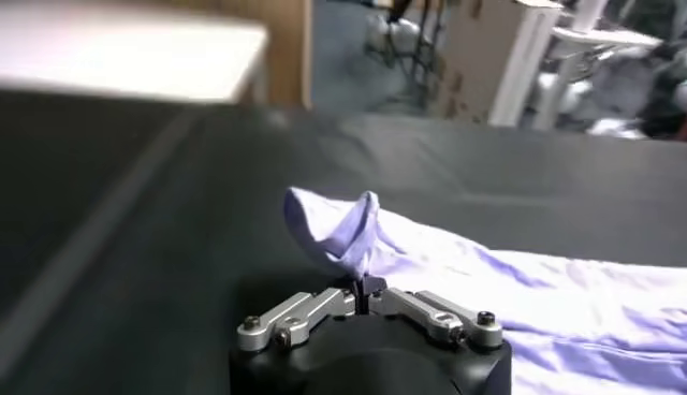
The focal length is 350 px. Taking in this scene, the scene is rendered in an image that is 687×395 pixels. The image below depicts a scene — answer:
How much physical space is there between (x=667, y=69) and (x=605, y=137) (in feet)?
5.632

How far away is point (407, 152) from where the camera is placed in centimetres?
47.3

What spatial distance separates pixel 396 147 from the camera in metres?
0.483

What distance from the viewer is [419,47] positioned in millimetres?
3063

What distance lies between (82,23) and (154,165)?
2.278 ft

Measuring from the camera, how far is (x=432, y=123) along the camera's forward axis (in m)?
0.548

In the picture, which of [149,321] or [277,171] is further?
[277,171]

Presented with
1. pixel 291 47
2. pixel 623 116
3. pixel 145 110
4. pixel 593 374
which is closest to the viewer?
pixel 593 374

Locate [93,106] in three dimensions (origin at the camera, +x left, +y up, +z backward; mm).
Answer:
(354, 130, -494)

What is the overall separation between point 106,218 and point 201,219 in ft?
0.282

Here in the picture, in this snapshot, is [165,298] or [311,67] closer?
[165,298]

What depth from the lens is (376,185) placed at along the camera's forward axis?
0.411 meters

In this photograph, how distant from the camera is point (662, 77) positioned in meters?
1.757

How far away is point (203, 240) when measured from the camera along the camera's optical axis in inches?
12.55

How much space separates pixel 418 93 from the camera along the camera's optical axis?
107.76 inches

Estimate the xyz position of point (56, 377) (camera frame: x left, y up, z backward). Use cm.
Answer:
(17.9, -11.1, -21.8)

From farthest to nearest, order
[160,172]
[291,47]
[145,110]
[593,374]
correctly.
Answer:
[291,47], [145,110], [160,172], [593,374]

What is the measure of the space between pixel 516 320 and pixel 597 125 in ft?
7.359

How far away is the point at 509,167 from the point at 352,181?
0.719 feet

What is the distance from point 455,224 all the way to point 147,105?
1.504 ft

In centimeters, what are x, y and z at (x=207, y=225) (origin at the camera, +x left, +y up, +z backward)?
(13.0, -2.6, -33.5)

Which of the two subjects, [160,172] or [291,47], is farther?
[291,47]

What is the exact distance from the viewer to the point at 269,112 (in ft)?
1.730
